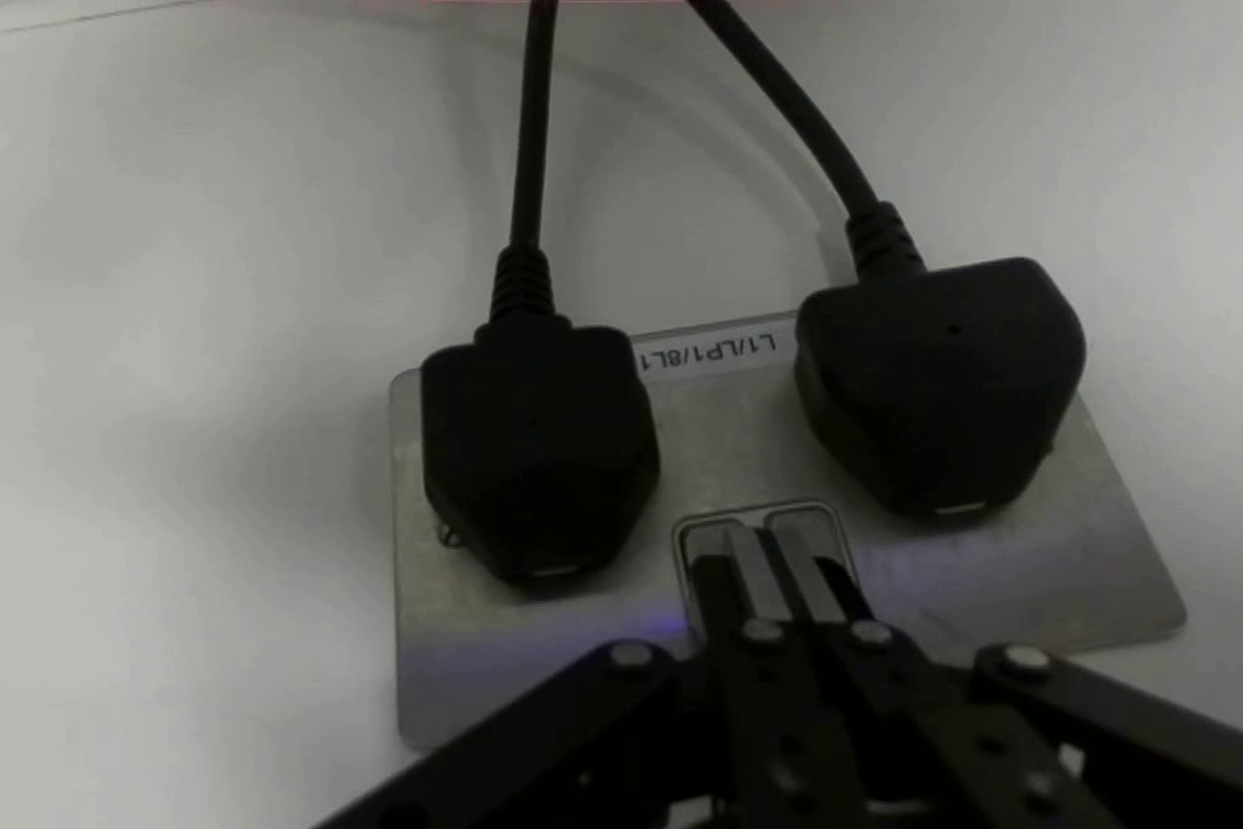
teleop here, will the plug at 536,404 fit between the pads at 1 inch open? no
